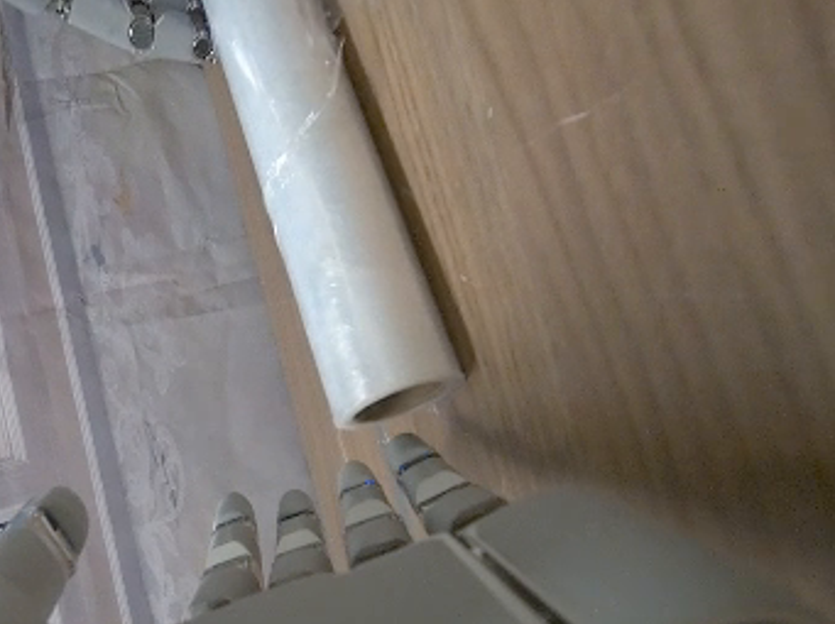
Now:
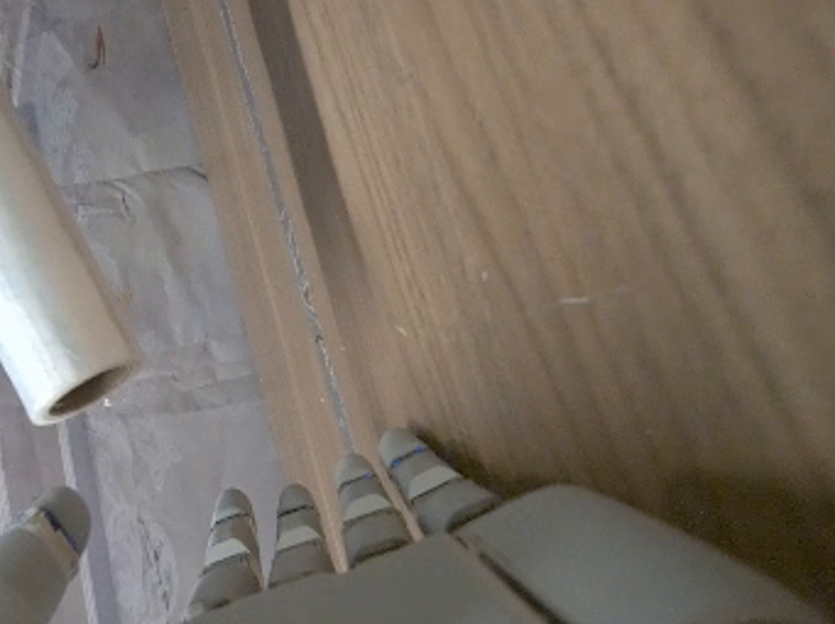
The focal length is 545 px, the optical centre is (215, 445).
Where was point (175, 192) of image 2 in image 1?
[171, 84]
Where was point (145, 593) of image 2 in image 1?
[154, 492]
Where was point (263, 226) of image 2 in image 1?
hidden
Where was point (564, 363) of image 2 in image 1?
[557, 194]
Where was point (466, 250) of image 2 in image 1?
[472, 98]
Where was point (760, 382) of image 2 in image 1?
[720, 174]
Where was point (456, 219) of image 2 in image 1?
[464, 67]
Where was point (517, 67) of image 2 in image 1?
out of view
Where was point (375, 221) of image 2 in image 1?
[384, 84]
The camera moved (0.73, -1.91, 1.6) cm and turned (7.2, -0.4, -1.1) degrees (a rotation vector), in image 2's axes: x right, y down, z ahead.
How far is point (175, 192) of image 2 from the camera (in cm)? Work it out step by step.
Same point in image 1: (171, 84)
Lens distortion: small, but non-square pixels can throw off triangulation
Estimated depth: about 60.0 cm
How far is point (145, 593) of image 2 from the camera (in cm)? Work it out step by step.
Same point in image 1: (154, 492)
Lens distortion: small, but non-square pixels can throw off triangulation
Estimated depth: about 51.2 cm
